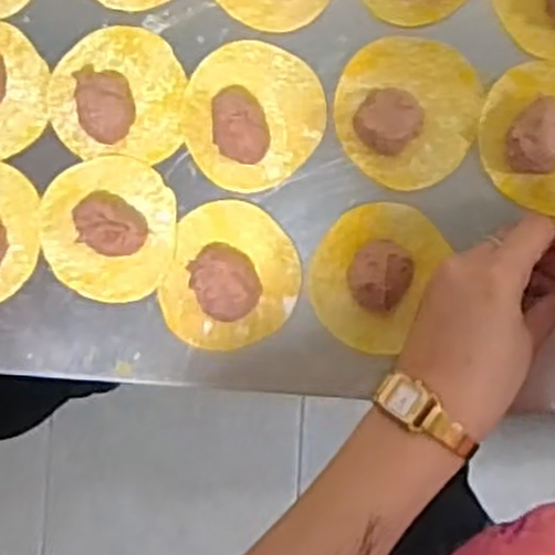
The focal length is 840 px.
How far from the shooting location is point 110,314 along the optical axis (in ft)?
1.656

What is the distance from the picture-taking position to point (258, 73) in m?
0.474

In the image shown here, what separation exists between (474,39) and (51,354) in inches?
11.94

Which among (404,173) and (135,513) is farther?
(135,513)

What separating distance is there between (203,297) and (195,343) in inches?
1.33

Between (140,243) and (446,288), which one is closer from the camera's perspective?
(446,288)

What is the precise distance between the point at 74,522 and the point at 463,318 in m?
1.116

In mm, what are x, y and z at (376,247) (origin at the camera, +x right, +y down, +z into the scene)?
(54, -17, 451)

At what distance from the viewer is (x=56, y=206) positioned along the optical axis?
1.659 feet

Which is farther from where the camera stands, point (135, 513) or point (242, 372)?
point (135, 513)

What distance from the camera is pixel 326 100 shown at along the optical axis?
467mm

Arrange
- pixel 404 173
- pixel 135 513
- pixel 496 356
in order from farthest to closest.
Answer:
pixel 135 513
pixel 404 173
pixel 496 356

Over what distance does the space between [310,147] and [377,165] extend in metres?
0.040

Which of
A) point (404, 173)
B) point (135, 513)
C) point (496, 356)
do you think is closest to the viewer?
point (496, 356)

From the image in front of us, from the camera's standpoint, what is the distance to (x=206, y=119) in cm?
48.3

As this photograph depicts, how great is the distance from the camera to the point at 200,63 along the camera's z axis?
48.0 cm

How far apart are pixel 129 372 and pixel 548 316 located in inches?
9.39

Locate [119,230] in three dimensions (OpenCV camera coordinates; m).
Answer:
(-0.085, -0.027, 0.478)

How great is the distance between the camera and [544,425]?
1225 millimetres

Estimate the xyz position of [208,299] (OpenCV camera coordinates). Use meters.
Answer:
(-0.036, 0.011, 0.472)

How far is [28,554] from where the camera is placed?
1.376m

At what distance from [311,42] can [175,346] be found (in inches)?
7.48

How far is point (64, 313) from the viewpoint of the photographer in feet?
1.677
